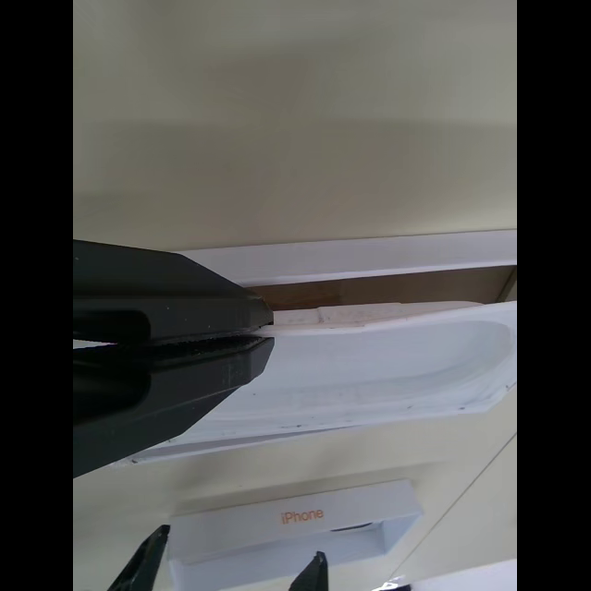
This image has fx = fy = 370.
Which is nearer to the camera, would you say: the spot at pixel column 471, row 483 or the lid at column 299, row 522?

the lid at column 299, row 522

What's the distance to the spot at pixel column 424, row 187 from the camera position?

12.8 cm or so.

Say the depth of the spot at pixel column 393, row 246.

Roughly 13.3 cm from the viewpoint.

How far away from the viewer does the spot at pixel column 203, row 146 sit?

Its depth is about 10.5 cm.

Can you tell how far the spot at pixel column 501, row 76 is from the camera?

10.8 cm or so.

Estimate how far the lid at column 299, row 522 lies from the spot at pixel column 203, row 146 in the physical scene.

It comes to 26.0 cm.

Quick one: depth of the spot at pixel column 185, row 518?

Roughly 25.8 cm from the viewpoint.

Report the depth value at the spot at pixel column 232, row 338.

That's 8.2 cm.

